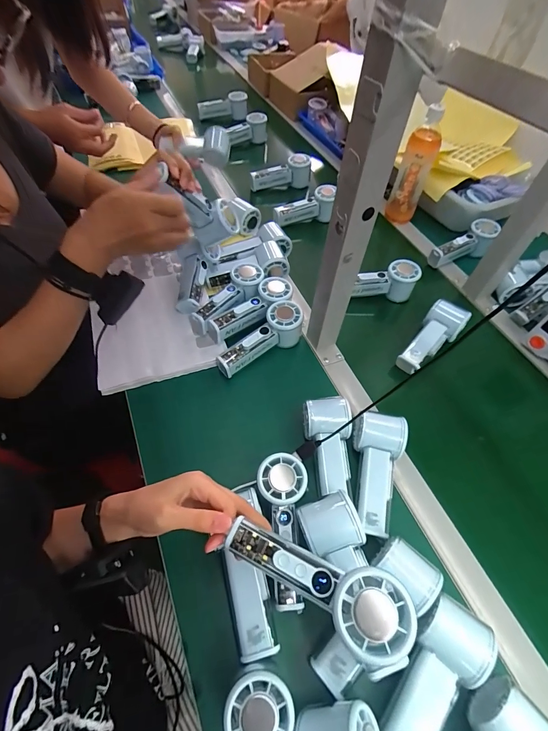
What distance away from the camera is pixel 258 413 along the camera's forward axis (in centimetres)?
55.1

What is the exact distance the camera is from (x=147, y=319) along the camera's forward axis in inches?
21.72

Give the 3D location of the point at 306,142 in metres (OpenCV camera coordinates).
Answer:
(0.113, -0.777, 1.194)

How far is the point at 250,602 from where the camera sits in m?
0.349

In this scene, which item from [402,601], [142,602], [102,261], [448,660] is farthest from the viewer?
[142,602]

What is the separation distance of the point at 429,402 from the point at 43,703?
781mm

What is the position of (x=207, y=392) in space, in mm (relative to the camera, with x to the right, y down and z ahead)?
(-106, 43, 545)

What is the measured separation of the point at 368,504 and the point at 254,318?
325mm

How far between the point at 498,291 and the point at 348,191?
454 mm

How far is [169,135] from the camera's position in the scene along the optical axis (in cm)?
82.9

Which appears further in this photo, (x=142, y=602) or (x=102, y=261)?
(x=142, y=602)

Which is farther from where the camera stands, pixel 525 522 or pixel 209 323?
pixel 525 522

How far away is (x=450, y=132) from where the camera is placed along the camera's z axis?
114.2 centimetres

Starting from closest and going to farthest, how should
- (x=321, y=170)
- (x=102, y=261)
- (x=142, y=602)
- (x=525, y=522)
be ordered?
1. (x=102, y=261)
2. (x=142, y=602)
3. (x=525, y=522)
4. (x=321, y=170)

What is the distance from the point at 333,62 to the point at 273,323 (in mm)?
1089

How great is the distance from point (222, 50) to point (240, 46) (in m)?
0.099

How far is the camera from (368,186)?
1.132ft

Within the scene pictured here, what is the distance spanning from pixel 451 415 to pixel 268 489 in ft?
1.828

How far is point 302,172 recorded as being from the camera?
869 mm

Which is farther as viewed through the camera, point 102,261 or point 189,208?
point 189,208

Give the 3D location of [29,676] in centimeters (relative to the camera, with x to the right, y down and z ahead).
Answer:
(-16.9, 21.5, 23.6)

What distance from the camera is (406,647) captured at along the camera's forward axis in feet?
0.772

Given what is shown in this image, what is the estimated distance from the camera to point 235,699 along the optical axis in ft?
0.941
